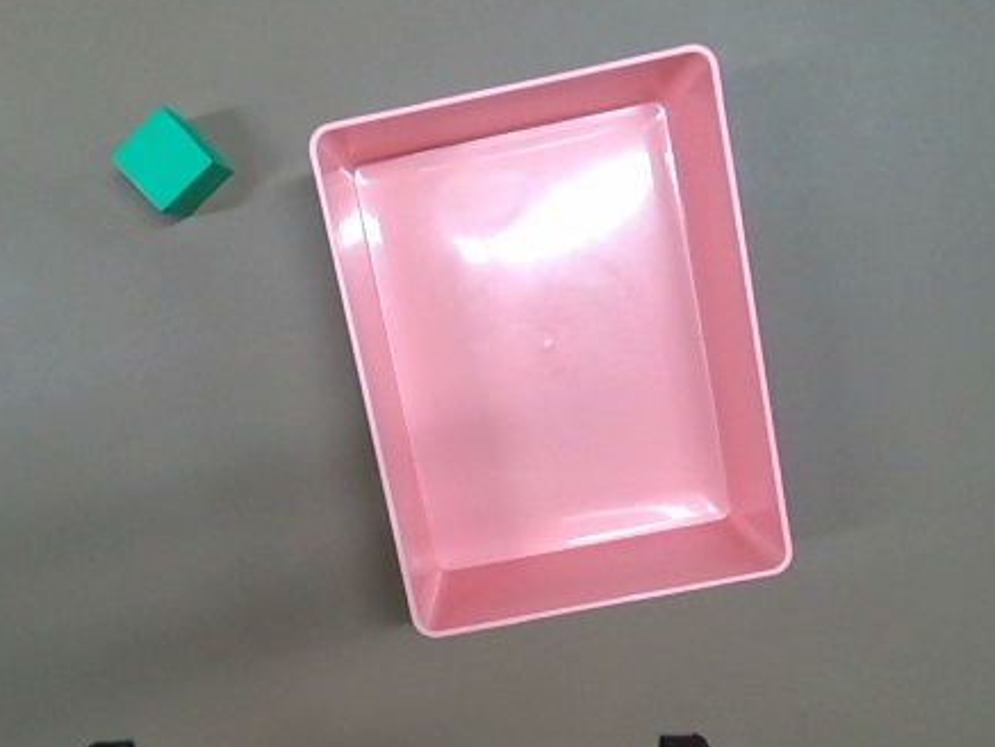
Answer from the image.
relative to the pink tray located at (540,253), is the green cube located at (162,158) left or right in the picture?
left

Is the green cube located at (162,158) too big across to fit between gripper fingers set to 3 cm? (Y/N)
Y

